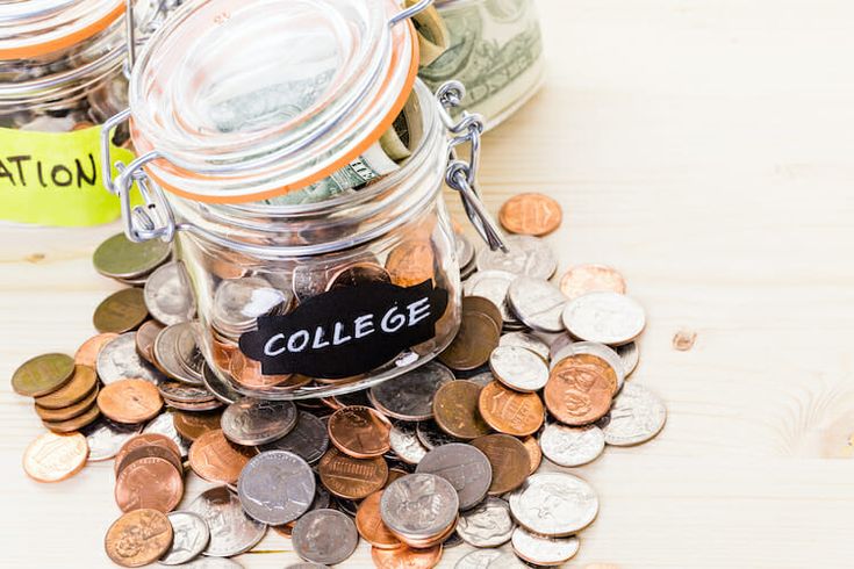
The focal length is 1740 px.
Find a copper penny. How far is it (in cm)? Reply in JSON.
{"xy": [580, 389], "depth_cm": 48.4}
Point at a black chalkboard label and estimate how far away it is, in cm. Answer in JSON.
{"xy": [346, 329], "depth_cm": 46.9}
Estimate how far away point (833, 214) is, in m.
0.53
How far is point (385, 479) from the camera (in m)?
0.47
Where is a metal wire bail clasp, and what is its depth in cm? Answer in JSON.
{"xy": [467, 168], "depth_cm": 48.5}
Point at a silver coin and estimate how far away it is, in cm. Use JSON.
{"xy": [554, 504], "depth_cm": 46.3}
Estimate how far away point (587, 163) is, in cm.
55.4
